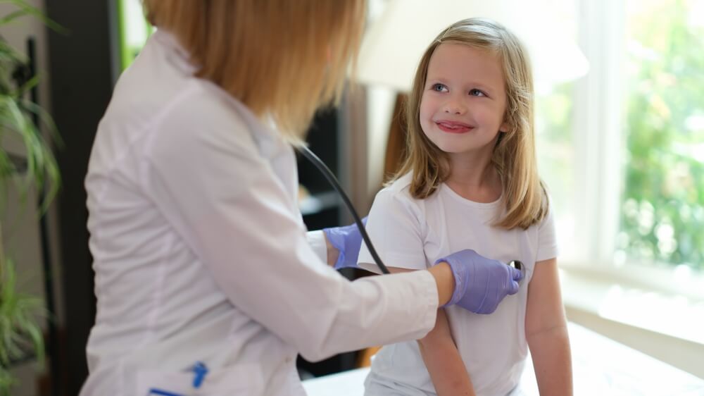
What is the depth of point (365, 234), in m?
1.08
